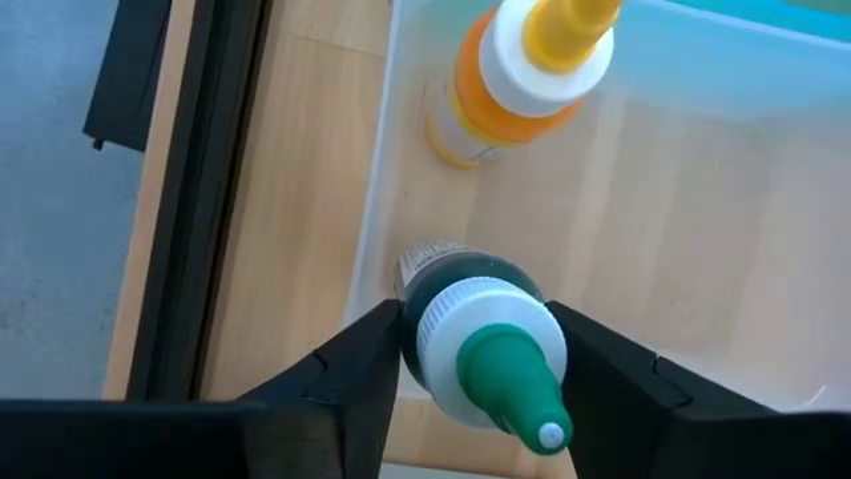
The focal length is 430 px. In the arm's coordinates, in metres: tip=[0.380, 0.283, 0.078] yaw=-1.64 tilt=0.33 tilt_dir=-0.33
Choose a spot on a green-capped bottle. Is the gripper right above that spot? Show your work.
Green-capped bottle: at (486, 353)
Spot straight below the gripper: (469, 318)
Offset right in the image ≈ -0.003 m
Offset up in the image ≈ 0.001 m
Image right, in the arm's axes = (cos(yaw), sin(yaw)) = (cos(-1.64), sin(-1.64)) = (-0.069, -0.998)
Image up, in the arm's axes = (-sin(yaw), cos(yaw)) = (0.998, -0.069)
Move = offset right × image right + offset up × image up = -0.003 × (-0.069, -0.998) + 0.001 × (0.998, -0.069) = (0.001, 0.003) m
Target = tip + move = (0.380, 0.283) + (0.001, 0.003) = (0.381, 0.286) m
Length of the move = √(0.001² + 0.003²) = 0.003 m
Lined up (within 0.02 m)? 0.003 < 0.02, so yes
